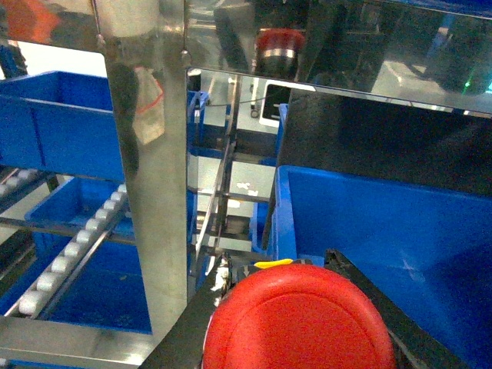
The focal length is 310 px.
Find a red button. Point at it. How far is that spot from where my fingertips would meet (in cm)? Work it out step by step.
Where the fingertips would meet: at (279, 262), depth ~ 10.0 cm
Red button: at (298, 320), depth ~ 6.3 cm
Ahead = object depth - fingertip depth = 6.3 - 10.0 = -3.7 cm
Right of the fingertips ~ 0.1 cm
Down from the fingertips ~ 0.3 cm
Distance = sqrt(ahead**2 + right**2 + down**2) = sqrt((-3.7)**2 + 0.1**2 + 0.3**2) = 3.7 cm
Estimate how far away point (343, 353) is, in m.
0.069
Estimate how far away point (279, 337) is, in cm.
6.2
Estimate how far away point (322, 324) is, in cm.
6.2
